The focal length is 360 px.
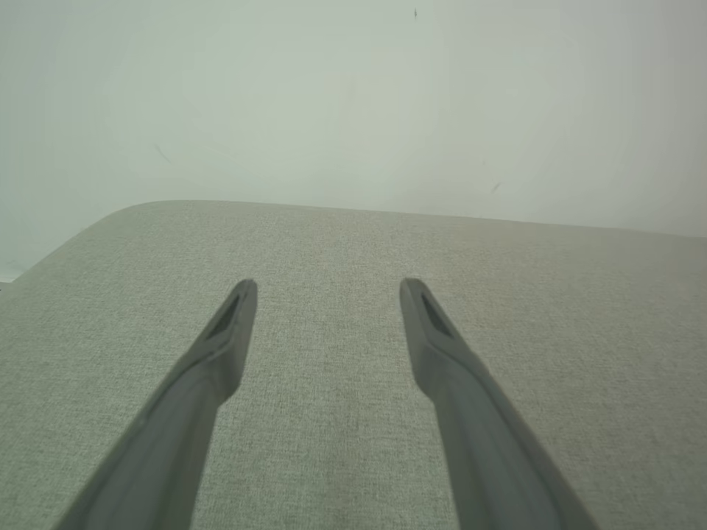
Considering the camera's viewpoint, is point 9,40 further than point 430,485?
Yes

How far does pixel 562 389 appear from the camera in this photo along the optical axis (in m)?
0.238

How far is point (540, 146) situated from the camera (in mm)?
624

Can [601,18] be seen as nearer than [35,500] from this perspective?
No

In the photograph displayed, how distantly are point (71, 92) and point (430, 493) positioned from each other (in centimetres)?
74.4

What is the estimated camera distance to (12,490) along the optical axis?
0.150 meters

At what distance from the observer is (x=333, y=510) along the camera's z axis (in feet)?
0.548

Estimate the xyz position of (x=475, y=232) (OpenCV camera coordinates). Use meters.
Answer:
(0.143, -0.038, 0.435)

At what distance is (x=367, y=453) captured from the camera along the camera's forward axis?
19.2 centimetres

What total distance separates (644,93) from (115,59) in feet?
2.756

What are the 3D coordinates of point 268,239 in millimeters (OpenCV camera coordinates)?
(-90, -27, 375)

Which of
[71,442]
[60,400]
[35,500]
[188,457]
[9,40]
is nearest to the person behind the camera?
[188,457]

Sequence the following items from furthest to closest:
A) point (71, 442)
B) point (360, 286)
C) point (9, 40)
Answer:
point (9, 40), point (360, 286), point (71, 442)

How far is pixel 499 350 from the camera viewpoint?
26.1cm

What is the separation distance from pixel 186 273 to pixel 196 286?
2.6 centimetres

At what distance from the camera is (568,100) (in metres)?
0.591

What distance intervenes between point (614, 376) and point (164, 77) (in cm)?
67.8

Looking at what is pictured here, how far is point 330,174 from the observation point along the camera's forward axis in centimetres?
63.1

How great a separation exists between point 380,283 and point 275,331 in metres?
0.106

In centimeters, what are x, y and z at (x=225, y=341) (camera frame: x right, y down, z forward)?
(-3.0, 1.8, 8.1)

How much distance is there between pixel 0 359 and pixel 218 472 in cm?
18.6

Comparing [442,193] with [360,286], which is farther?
[442,193]

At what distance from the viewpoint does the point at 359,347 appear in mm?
251
